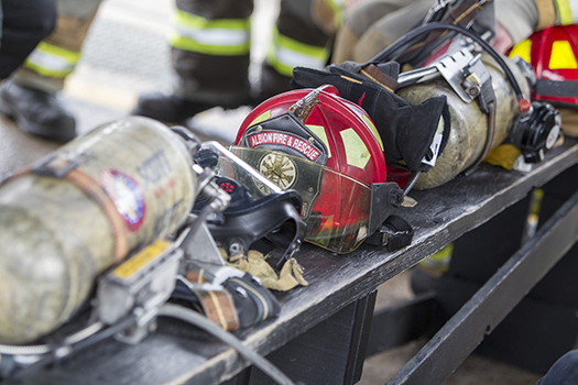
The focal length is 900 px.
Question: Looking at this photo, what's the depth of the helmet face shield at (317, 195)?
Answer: 136.2 centimetres.

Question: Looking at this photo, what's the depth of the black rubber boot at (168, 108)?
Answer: 321.5 centimetres.

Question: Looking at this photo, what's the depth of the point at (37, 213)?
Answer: 99.7 centimetres.

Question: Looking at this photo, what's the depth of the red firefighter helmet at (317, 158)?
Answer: 137.4 centimetres.

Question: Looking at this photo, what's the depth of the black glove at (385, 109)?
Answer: 146.4 centimetres.

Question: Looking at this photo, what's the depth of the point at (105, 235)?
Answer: 103.0 centimetres.

